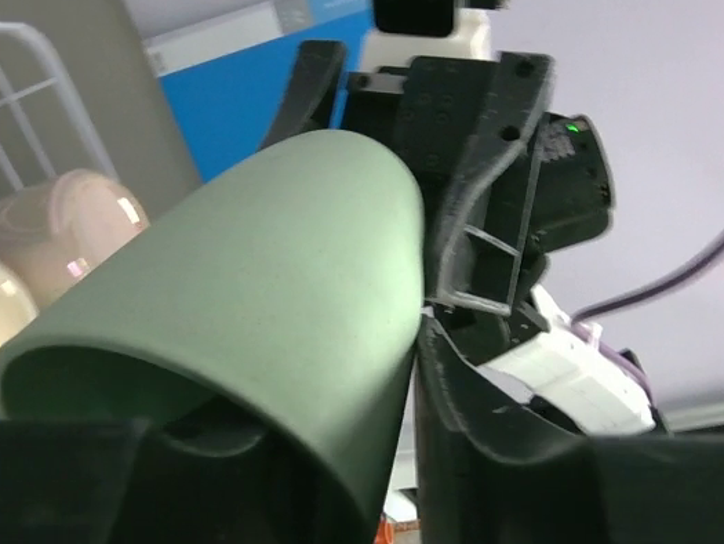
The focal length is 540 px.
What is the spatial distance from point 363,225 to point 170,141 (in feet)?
2.045

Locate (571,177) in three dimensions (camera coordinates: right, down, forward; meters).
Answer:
(0.107, -0.048, 0.274)

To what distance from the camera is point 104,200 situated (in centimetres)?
32.5

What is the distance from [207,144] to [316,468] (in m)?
0.692

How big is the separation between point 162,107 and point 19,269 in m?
0.443

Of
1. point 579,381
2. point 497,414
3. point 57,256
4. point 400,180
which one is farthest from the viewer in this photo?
point 579,381

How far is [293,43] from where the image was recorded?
2.208ft

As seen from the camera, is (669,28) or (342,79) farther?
(669,28)

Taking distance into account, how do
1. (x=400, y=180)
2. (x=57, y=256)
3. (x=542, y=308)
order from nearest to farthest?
1. (x=400, y=180)
2. (x=57, y=256)
3. (x=542, y=308)

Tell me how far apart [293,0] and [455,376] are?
0.669 meters

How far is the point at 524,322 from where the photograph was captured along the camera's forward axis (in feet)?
1.125

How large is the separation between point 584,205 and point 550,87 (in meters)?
0.095

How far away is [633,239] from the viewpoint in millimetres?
728

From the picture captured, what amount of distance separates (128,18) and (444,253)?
66.9 cm

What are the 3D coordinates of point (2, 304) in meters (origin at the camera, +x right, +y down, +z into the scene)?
(-0.184, 0.017, 0.272)

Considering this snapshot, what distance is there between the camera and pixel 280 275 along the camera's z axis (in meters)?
0.099

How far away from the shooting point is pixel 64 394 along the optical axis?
11.2cm

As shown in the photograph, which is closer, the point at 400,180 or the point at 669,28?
the point at 400,180

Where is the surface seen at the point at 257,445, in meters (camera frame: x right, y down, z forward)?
(-0.013, 0.021, 0.065)

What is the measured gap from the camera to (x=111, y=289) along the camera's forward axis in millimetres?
91

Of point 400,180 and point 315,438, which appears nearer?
point 315,438

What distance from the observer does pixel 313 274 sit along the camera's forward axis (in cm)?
10.4

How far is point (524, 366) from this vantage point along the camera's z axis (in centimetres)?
38.2
